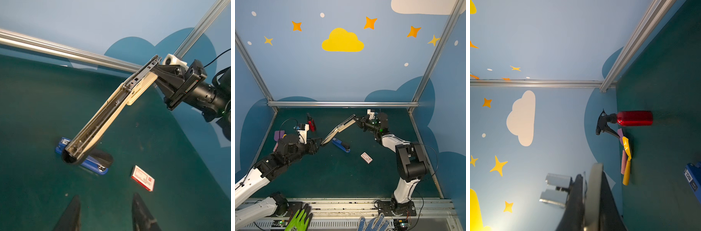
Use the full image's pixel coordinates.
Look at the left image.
fingertips to the blue stapler at column 96, row 167, forward component along the approach axis only, in m?
Answer:
0.216
how much left or right till im lined up with the blue stapler at column 96, row 167
In m, please. Count right as positive.
Answer:
-0.020
Measured only along the gripper's pointing direction, how far away from the fingertips is the long cream stapler at column 103, row 115, in m?
Answer:
0.135
